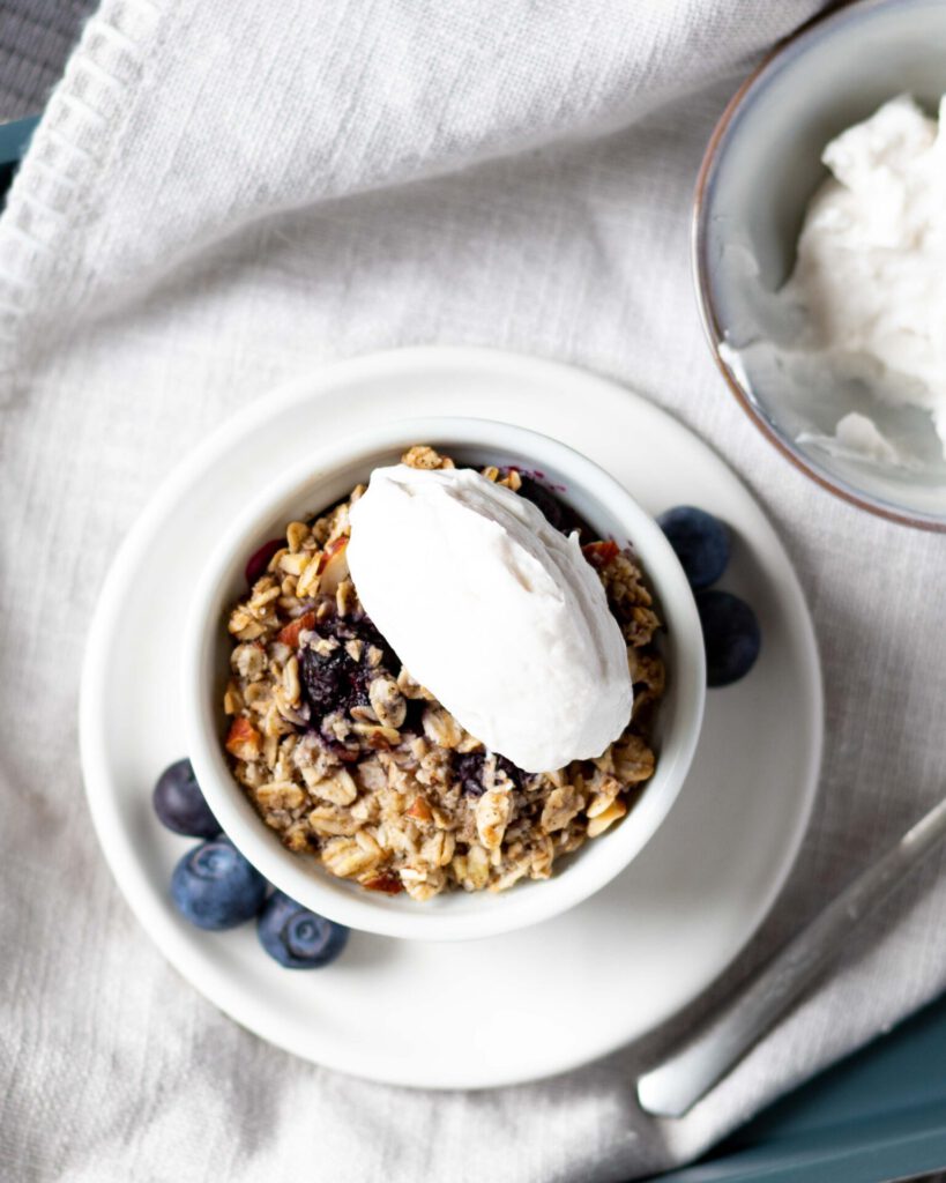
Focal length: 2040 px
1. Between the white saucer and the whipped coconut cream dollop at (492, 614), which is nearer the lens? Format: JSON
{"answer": "whipped coconut cream dollop"}
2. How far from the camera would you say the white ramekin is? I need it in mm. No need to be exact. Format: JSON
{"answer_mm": 356}
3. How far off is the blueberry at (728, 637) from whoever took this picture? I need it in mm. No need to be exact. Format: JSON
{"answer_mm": 379}
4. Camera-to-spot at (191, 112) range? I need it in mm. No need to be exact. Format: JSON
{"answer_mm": 385}
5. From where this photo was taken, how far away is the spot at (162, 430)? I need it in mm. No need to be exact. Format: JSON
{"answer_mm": 401}
